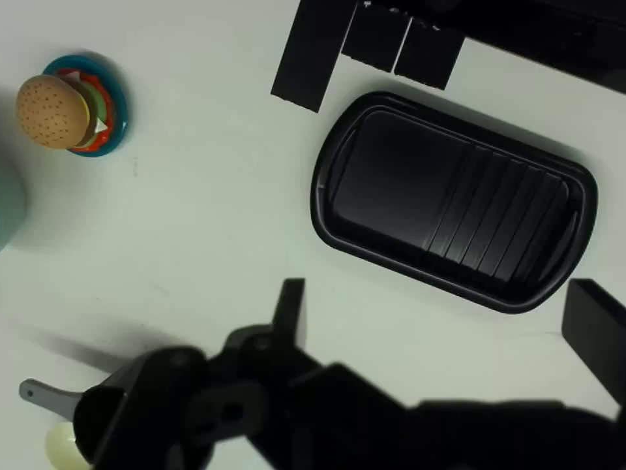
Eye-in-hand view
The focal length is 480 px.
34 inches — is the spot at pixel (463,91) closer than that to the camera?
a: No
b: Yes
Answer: b
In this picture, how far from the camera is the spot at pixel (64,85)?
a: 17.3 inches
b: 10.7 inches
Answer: a
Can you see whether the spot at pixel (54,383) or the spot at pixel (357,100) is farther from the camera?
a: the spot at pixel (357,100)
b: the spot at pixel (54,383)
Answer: b
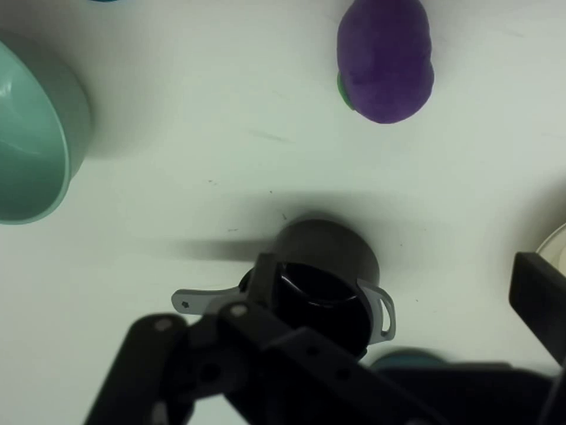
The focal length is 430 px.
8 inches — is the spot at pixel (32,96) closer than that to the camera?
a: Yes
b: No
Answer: b
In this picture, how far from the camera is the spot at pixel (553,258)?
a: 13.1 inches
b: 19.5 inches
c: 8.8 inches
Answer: a
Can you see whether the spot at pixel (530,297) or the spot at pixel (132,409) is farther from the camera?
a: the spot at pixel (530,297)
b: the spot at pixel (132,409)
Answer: a
